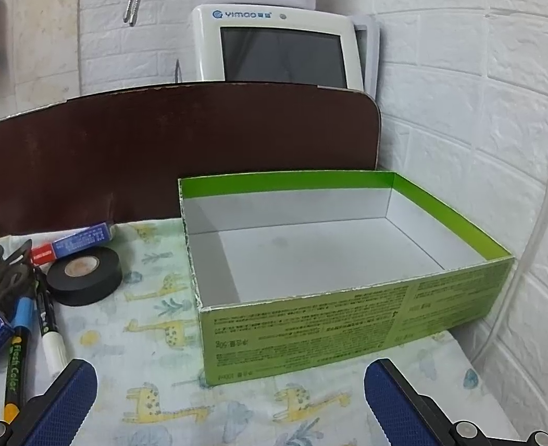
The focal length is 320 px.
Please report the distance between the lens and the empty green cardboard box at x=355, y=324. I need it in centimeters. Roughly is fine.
approximately 19 centimeters
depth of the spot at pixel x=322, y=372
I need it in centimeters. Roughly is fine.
approximately 20 centimeters
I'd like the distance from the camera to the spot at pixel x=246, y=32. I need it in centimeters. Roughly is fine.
approximately 34 centimeters
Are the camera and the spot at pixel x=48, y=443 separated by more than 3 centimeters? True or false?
true
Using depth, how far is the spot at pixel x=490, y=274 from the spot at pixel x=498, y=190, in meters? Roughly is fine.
approximately 0.08 meters
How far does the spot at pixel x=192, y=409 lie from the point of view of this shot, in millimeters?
approximately 165 millimeters
